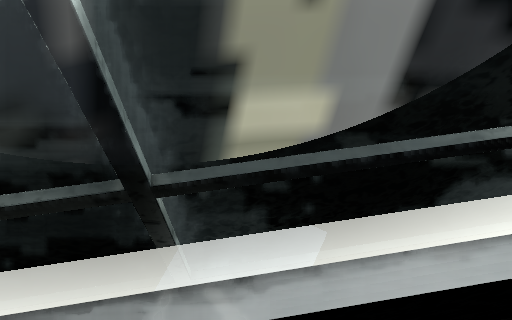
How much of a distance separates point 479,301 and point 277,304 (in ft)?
1.938

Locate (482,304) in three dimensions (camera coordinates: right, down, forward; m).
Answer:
(0.632, 0.403, 1.135)

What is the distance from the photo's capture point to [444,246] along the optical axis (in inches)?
37.81

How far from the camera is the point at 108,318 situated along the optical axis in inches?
34.35

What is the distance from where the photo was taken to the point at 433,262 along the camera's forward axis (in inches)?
36.96

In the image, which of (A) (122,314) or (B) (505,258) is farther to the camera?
(B) (505,258)

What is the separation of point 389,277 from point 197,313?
0.435m

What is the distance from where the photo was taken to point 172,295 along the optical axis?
2.950 feet

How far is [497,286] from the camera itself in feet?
3.167

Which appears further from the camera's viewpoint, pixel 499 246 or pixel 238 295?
pixel 499 246

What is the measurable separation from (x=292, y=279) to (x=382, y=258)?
21.7cm

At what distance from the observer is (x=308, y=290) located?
2.966 feet

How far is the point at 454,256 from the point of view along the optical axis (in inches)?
37.27

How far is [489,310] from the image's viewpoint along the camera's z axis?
1241 mm

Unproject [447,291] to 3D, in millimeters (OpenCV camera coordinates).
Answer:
(434, 298, 922)

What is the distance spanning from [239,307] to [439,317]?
673mm

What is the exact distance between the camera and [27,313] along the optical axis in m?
0.879

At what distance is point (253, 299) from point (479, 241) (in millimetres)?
553

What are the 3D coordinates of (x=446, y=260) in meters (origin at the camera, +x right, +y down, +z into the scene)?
(0.441, 0.232, 0.941)

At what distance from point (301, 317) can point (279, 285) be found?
8.4 cm
